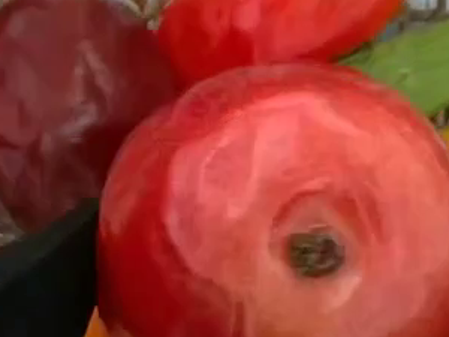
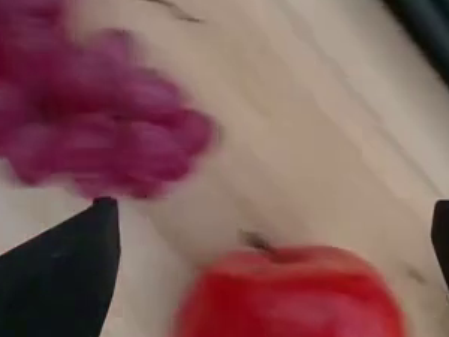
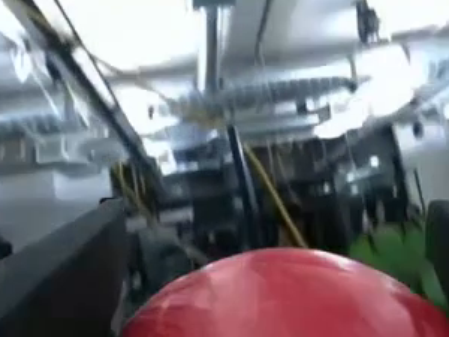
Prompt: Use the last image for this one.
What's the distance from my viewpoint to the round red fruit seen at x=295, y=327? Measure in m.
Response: 0.074 metres from the camera.

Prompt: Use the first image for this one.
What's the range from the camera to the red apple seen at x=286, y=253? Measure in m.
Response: 0.079 metres, roughly.

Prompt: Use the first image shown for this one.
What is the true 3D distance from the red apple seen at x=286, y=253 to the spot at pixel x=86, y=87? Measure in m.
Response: The distance is about 0.078 metres.

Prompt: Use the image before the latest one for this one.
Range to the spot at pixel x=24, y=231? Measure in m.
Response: Roughly 0.188 metres from the viewpoint.

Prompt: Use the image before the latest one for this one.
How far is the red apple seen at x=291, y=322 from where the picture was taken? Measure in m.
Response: It's about 0.144 metres away.

